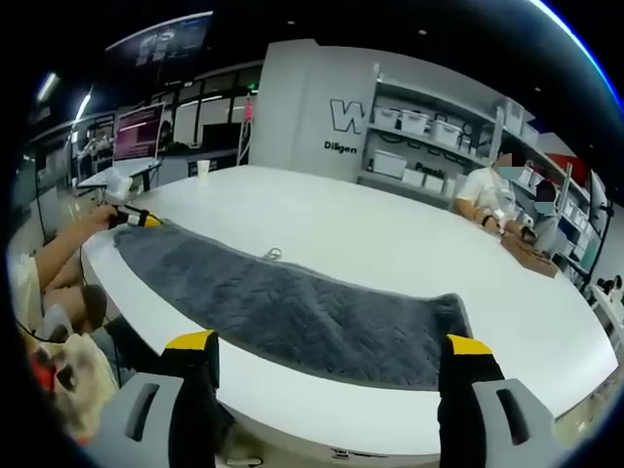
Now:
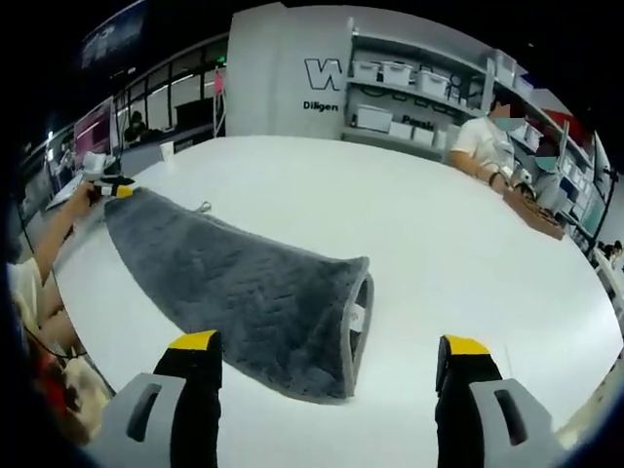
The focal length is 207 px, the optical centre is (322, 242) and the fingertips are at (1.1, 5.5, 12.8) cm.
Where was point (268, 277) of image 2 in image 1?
[298, 300]
